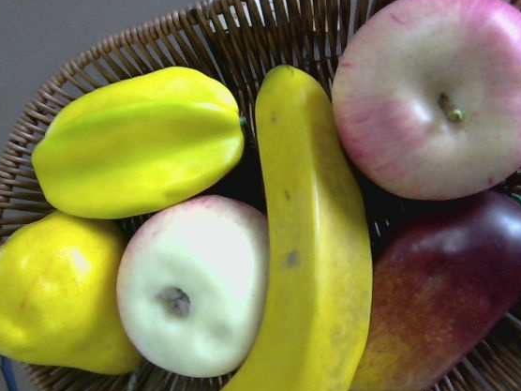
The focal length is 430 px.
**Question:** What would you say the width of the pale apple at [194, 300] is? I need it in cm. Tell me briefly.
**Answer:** Somewhere near 6.4 cm.

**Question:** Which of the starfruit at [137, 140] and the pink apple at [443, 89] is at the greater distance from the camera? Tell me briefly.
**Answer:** Looks like the starfruit.

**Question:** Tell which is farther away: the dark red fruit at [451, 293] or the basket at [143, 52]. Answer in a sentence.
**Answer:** My answer is the basket.

